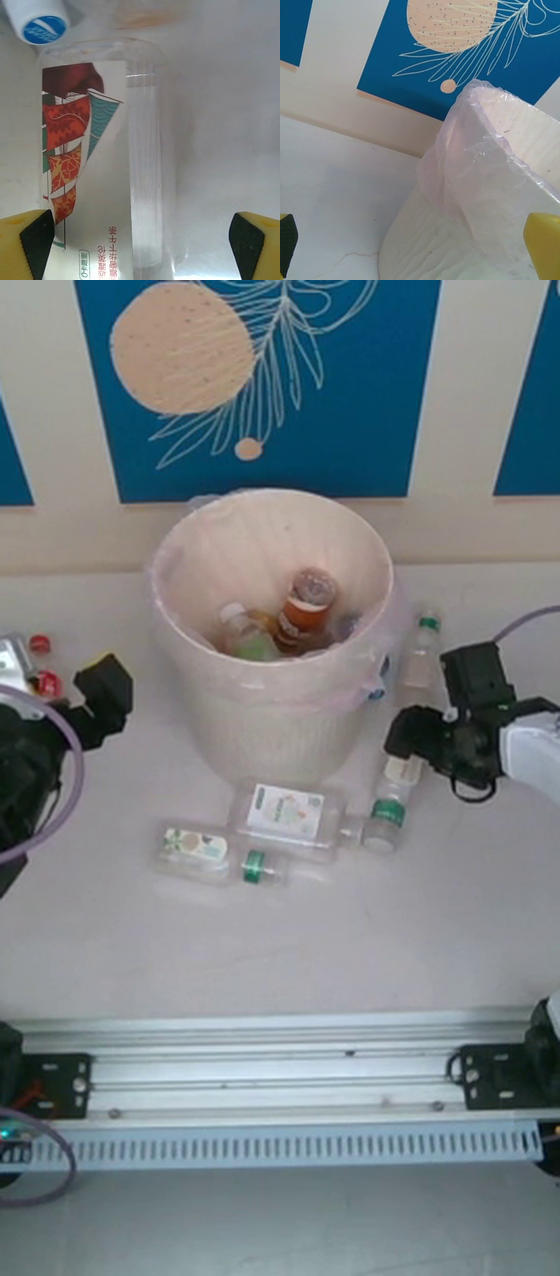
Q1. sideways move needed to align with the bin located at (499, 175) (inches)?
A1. In the left-right direction, the bin located at (499, 175) is displaced from the claw by 2.7 inches to the right.

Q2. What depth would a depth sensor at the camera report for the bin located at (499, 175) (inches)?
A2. Looking through the camera, the bin located at (499, 175) is about 6.7 inches away.

